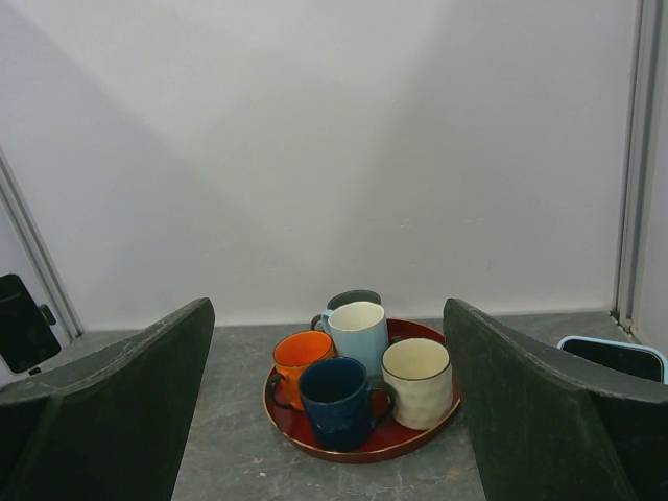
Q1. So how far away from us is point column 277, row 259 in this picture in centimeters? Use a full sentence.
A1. Judging by eye, point column 277, row 259 is 83.2 cm from the camera.

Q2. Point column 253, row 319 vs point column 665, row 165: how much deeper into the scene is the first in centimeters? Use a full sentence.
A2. The depth gap between point column 665, row 165 and the farther point column 253, row 319 is 32.9 cm.

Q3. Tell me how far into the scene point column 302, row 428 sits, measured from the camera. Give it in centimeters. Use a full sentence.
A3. The distance from the camera to point column 302, row 428 is 55.6 cm.

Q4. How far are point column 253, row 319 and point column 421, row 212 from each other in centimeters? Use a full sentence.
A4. The straight-line distance between point column 253, row 319 and point column 421, row 212 is 43.0 cm.

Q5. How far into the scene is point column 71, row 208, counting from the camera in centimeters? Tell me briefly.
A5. The depth of point column 71, row 208 is 88.8 cm.

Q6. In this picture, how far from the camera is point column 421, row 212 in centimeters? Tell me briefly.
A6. The depth of point column 421, row 212 is 73.6 cm.

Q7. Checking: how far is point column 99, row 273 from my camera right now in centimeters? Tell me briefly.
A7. The camera depth at point column 99, row 273 is 94.3 cm.

